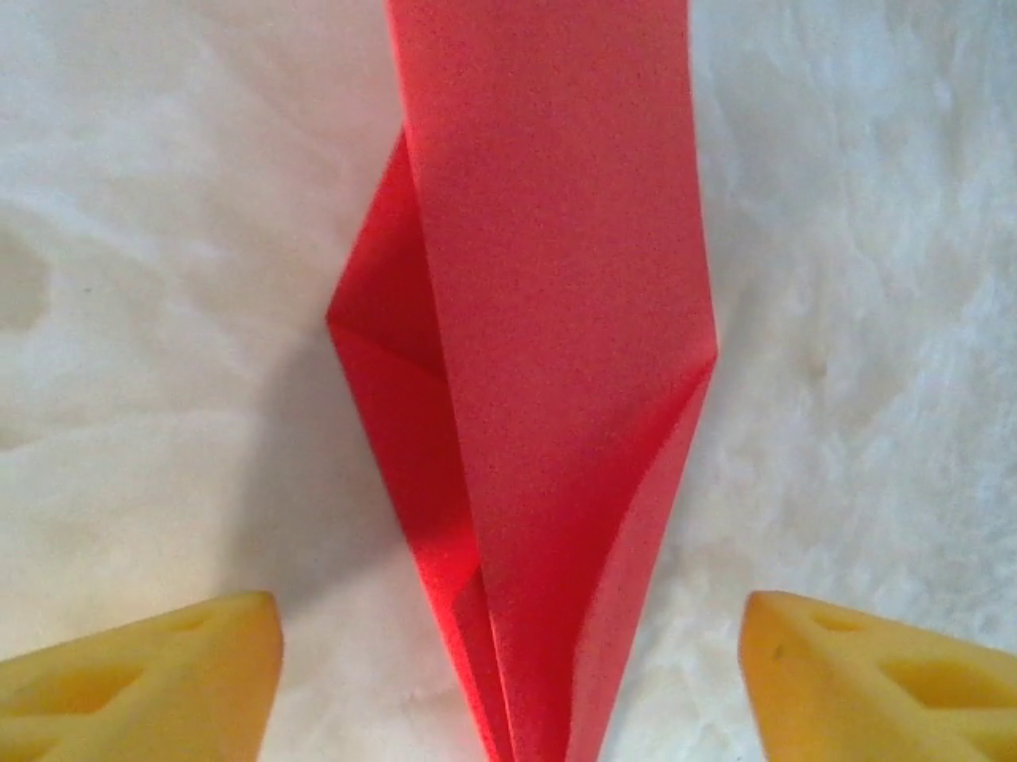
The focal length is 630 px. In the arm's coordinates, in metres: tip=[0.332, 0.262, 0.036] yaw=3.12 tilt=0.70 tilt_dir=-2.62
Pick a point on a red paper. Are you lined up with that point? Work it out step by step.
Red paper: at (520, 316)
Spot straight below the gripper: (420, 563)
Error right in the image ~ 0.021 m
Error up in the image ~ 0.046 m
Image right, in the arm's axes = (cos(yaw), sin(yaw)) = (cos(3.12), sin(3.12)) = (-1.000, 0.022)
Image up, in the arm's axes = (-sin(yaw), cos(yaw)) = (-0.022, -1.000)
Move = error right * image right + error up * image up = 0.021 * (-1.000, 0.022) + 0.046 * (-0.022, -1.000) = (-0.022, -0.046) m
New position = tip + move = (0.332, 0.262) + (-0.022, -0.046) = (0.310, 0.216) m
Distance to move = sqrt((-0.022)**2 + (-0.046)**2) = 0.051 m
Lined up (within 0.02 m)? 0.051 >= 0.02, so no
